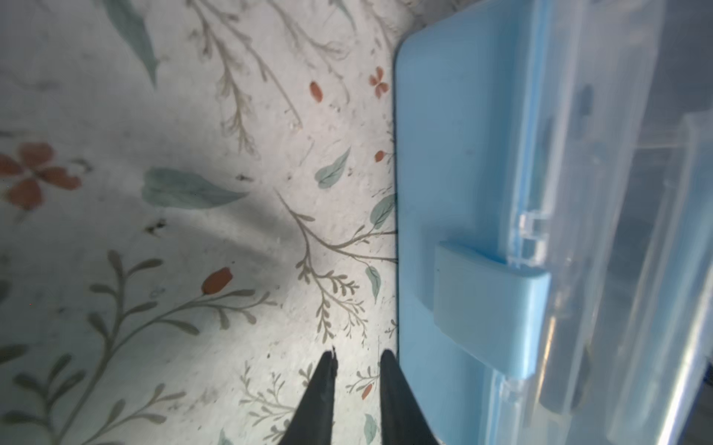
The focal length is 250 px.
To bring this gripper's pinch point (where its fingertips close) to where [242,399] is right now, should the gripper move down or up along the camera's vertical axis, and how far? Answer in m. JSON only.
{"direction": "down", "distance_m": 0.023}

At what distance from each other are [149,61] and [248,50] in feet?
0.100

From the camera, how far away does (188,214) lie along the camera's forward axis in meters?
0.086

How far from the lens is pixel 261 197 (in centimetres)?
10.3

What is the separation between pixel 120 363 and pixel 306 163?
0.302ft

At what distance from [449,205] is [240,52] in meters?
0.107

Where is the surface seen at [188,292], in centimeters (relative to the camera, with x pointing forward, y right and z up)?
(9.0, -6.1, -2.3)

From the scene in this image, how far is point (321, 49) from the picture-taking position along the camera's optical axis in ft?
0.360

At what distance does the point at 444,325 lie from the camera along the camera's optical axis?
0.442ft

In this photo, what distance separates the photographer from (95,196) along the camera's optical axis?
2.78 inches

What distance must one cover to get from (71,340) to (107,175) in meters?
0.046

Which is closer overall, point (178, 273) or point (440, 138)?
point (178, 273)

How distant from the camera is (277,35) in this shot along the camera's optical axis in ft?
0.316

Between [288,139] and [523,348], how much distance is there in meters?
0.130

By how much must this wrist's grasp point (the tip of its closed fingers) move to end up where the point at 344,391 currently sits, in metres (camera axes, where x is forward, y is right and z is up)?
(0.064, -0.007, -0.049)

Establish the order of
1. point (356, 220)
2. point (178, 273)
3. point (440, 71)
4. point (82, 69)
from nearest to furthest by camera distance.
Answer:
point (82, 69) → point (178, 273) → point (440, 71) → point (356, 220)

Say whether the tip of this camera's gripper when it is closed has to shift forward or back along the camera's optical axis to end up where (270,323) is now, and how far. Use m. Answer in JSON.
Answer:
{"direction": "forward", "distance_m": 0.021}

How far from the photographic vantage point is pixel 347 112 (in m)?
0.124

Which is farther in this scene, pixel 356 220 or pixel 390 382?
pixel 356 220

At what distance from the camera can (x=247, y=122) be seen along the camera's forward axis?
9.4cm

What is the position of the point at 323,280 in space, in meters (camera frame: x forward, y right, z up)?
(0.132, -0.018, -0.029)

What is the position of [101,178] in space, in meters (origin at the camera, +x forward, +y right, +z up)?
(0.071, -0.072, 0.012)

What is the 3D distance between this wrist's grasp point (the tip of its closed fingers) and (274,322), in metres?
0.044

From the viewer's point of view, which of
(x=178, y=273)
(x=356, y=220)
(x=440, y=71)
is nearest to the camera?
(x=178, y=273)

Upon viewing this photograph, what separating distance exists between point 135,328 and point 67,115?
0.061 meters

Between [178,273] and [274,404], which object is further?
[274,404]

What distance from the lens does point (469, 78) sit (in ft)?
0.345
